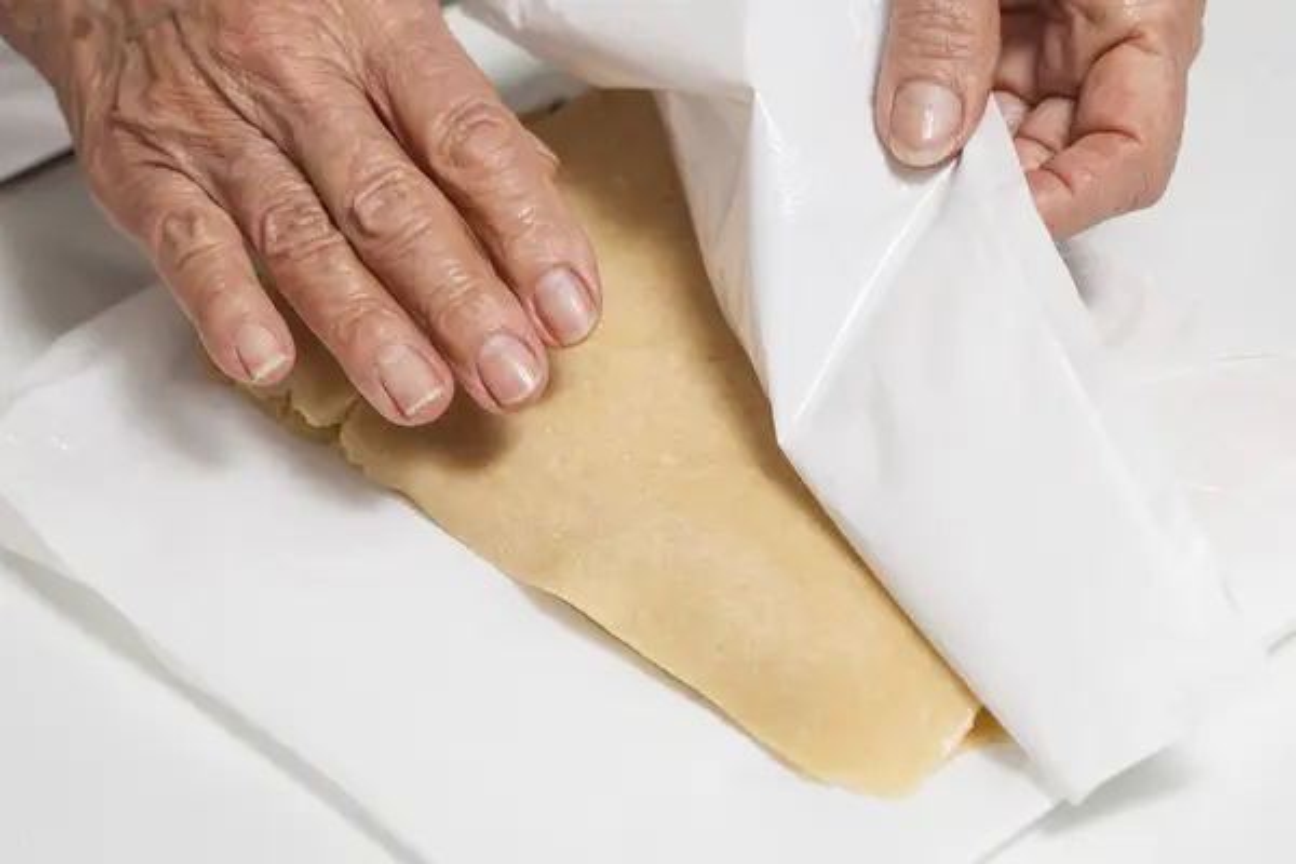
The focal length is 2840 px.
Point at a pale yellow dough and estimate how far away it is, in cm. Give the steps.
Pixel: (668, 495)
Endpoints: (538, 126), (895, 793)
Span in the image = √((895 − 538)² + (793 − 126)²) = 757 px
Physical span ≈ 17.5 cm
Depth = focal length × physical span / span in the image = 2840 × 17.5 / 757 = 65.7 cm
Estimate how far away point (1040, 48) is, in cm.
74.5
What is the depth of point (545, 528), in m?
0.659
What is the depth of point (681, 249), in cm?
70.8
